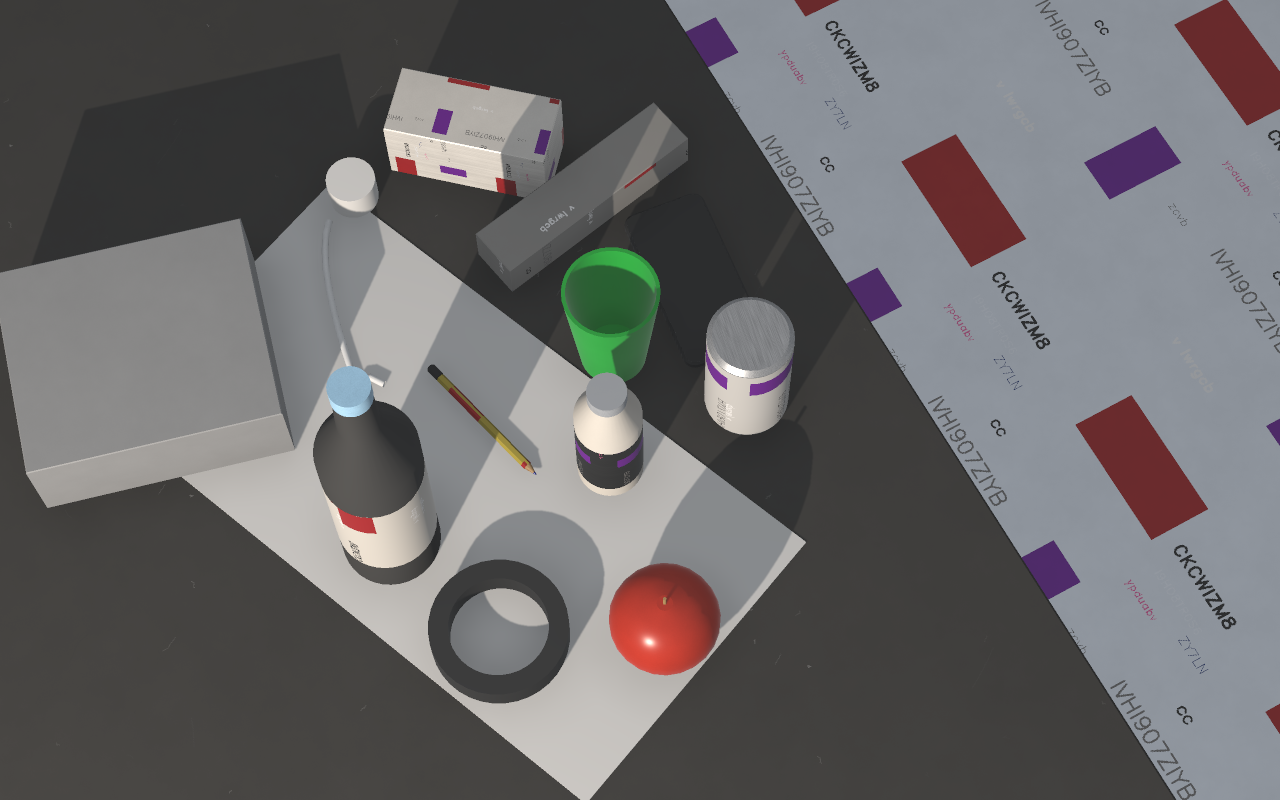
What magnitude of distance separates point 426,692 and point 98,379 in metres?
0.345

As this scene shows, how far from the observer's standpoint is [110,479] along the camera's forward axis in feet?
6.661

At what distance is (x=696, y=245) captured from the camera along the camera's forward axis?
2.125 m

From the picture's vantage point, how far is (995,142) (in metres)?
2.995

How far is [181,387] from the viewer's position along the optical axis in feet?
6.585

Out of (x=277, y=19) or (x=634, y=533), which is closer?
(x=634, y=533)

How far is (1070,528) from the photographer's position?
2.817 metres

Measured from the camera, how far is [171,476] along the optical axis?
2.054 meters

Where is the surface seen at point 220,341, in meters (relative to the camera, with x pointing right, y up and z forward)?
(-0.321, 0.045, 2.021)

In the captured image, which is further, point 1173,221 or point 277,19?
point 1173,221

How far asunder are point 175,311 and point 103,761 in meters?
0.345

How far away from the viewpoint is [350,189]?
2.122m

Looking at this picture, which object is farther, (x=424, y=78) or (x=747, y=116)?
(x=747, y=116)

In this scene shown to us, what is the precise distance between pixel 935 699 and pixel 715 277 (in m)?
0.383

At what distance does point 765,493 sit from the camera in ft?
6.731

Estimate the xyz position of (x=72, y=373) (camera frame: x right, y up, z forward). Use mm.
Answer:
(-432, 20, 2012)

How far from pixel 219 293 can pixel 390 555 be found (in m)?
0.252

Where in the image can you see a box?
(473,133)
